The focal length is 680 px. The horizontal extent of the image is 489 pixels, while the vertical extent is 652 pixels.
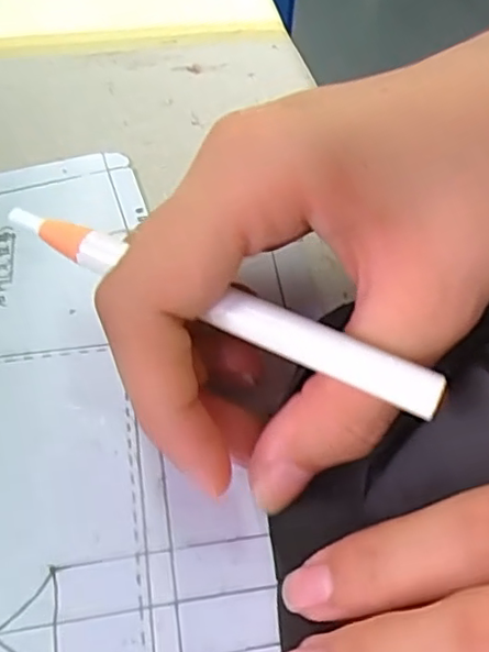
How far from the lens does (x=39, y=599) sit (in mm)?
150

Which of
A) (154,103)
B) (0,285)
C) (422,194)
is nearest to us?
(422,194)

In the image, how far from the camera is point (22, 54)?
27.0cm

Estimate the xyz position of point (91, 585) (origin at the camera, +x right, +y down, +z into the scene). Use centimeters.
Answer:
(-3.3, 5.6, 15.2)

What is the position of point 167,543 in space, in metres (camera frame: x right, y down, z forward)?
(-0.018, 0.049, 0.158)

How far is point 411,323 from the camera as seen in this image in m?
0.144

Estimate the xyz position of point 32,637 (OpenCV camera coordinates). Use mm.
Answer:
(-44, 65, 146)

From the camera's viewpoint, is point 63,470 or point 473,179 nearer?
point 473,179

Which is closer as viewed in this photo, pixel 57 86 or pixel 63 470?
pixel 63 470

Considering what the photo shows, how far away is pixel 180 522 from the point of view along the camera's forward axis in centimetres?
16.1

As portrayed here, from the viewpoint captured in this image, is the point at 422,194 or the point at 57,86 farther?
the point at 57,86

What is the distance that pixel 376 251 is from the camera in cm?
14.1

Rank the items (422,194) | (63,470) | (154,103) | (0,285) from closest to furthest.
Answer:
(422,194)
(63,470)
(0,285)
(154,103)

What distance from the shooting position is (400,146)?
136 mm

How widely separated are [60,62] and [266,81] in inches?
3.29

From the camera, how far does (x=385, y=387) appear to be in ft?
0.453

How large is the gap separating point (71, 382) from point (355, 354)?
80mm

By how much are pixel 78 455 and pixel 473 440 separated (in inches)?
3.65

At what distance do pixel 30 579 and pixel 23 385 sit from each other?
0.050 metres

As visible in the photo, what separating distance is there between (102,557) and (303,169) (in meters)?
0.096

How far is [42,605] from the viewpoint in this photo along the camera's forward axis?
14.9cm

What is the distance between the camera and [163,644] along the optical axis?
145 millimetres

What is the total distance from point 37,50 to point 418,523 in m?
0.236
